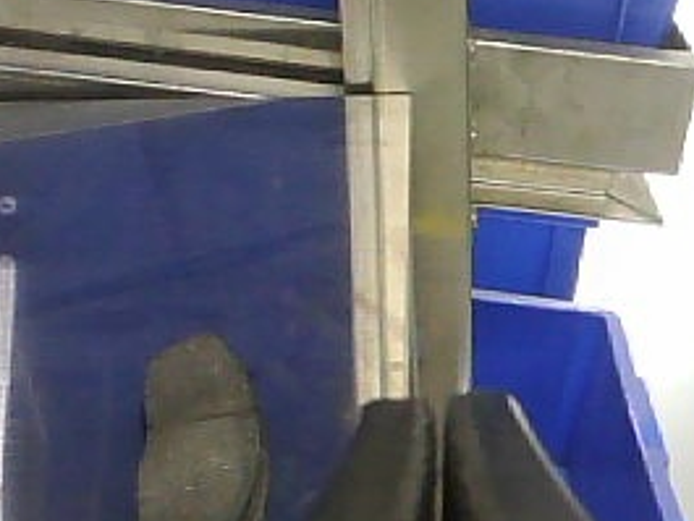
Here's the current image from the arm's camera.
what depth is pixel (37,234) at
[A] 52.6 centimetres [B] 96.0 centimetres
A
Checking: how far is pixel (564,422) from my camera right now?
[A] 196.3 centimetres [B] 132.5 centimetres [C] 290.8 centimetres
B
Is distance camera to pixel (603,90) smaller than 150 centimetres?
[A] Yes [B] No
A
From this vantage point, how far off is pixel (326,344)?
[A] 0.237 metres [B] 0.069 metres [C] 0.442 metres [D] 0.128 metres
C
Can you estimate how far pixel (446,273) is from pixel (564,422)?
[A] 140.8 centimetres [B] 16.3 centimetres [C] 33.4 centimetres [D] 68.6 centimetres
D
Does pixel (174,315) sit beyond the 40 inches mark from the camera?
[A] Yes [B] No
B
